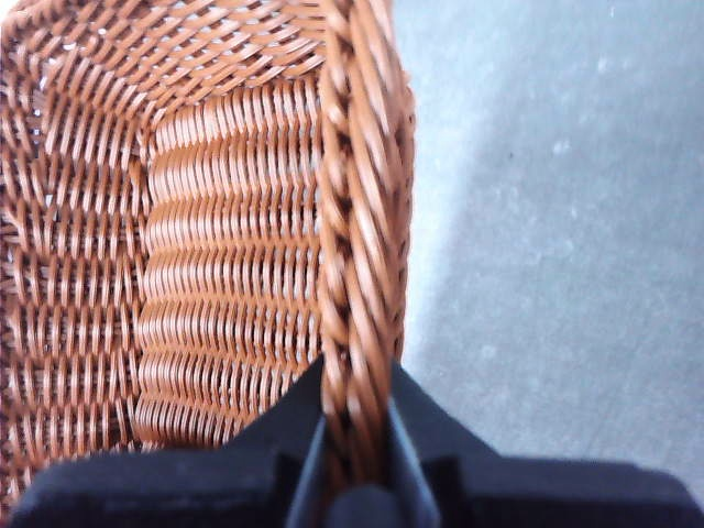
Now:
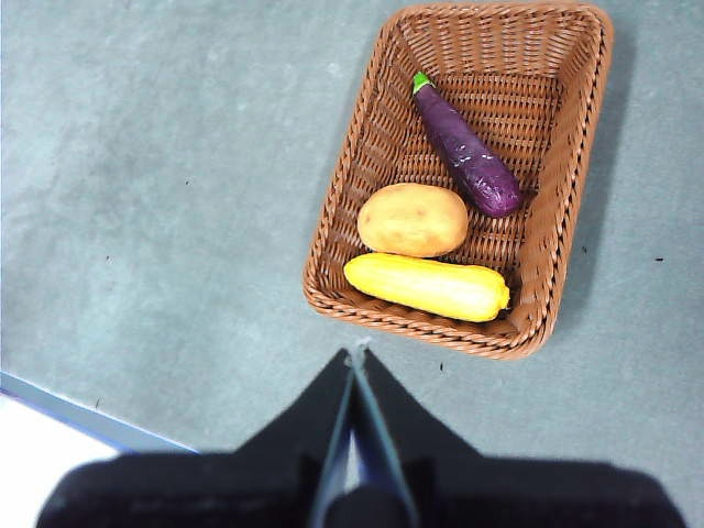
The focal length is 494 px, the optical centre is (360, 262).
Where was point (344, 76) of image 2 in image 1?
hidden
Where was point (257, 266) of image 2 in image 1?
hidden
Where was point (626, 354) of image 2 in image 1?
out of view
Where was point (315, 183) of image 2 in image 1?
hidden
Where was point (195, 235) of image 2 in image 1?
hidden
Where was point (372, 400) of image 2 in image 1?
on the gripper
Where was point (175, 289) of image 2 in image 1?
hidden
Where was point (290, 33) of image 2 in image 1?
hidden
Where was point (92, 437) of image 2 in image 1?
out of view
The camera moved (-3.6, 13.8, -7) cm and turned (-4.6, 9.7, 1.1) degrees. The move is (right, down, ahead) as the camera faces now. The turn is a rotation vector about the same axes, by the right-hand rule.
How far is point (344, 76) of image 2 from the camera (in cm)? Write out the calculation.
In image 1: hidden, so can't triangulate
Depth by eye ≈ 52.7 cm
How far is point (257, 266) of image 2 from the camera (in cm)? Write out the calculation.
In image 1: hidden, so can't triangulate
Depth by eye ≈ 49.2 cm
